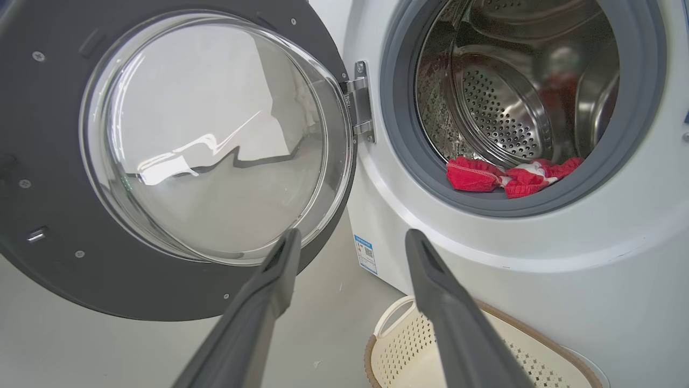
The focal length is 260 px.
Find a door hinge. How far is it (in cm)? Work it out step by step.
Pixel: (357, 97)
Edge pixels: (354, 69), (362, 135)
Apparent size = sqrt((362 - 354)^2 + (135 - 69)^2) = 66 px
Physical size: about 11.3 cm
Depth = focal length * physical size / apparent size = 260 * 11.3 / 66 = 44.5 cm
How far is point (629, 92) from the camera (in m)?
0.223
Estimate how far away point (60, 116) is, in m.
0.222
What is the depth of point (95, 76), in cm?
22.2
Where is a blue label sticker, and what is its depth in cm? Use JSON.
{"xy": [364, 248], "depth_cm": 69.4}
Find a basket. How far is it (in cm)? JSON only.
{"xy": [402, 364], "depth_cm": 51.1}
